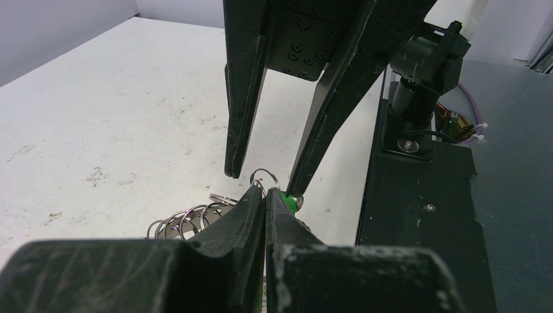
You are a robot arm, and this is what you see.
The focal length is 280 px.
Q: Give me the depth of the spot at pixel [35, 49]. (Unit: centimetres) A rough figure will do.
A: Roughly 62 centimetres.
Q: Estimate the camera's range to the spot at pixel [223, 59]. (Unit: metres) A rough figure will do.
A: Roughly 0.62 metres.
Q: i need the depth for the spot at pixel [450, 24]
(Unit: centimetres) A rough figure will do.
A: Roughly 34 centimetres.
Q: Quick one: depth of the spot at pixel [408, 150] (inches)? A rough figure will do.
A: Roughly 16 inches.
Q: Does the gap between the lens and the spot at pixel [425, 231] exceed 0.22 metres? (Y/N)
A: Y.
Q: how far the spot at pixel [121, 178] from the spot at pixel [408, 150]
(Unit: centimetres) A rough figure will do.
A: Roughly 40 centimetres.
